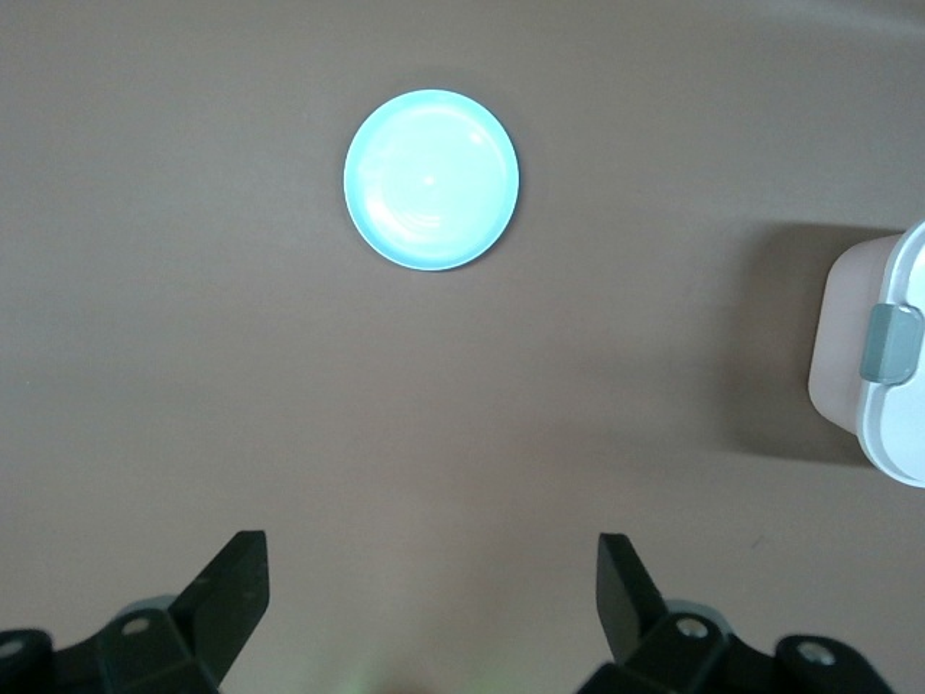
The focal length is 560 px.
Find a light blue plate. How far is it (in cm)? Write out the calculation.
Location: (431, 180)
Opposite edges: (431, 90), (431, 271)
Size in the image = 271 - 90 = 181 px
Actual size ≈ 18.6 cm
Depth = focal length × actual size / size in the image = 560 × 18.6 / 181 = 57.5 cm
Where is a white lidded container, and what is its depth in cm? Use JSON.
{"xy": [885, 363], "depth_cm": 45.3}
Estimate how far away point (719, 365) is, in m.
0.62
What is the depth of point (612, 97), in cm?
58.4
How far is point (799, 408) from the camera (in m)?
0.62
